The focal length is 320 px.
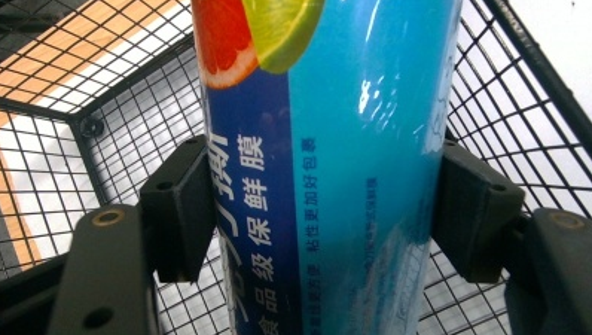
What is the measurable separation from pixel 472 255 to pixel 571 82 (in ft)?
0.460

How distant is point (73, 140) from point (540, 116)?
288 mm

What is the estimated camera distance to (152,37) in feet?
0.713

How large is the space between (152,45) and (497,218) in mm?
225

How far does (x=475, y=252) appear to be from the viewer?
3.09 inches

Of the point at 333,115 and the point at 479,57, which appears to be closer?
the point at 333,115

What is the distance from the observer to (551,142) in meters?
0.161

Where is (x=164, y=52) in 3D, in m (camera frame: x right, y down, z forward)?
(-0.089, -0.077, 0.216)

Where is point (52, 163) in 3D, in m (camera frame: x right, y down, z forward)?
(-0.172, -0.003, 0.227)

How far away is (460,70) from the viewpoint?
0.561ft

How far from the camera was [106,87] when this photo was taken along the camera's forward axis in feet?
0.742

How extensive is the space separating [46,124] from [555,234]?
28.4cm

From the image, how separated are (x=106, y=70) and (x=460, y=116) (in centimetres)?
21.5

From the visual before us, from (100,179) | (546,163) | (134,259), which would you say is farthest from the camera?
(100,179)

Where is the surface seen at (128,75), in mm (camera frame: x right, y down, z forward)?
(-116, -64, 221)

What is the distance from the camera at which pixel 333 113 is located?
6.4 cm

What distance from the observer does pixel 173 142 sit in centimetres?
22.0

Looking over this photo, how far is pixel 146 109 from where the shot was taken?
0.222 m

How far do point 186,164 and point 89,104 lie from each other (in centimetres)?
19.0

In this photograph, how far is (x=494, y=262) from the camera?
7.9cm

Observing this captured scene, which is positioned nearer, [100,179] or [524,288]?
[524,288]

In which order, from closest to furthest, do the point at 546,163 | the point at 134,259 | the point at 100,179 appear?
the point at 134,259
the point at 546,163
the point at 100,179

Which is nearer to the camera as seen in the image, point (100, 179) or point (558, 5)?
point (558, 5)
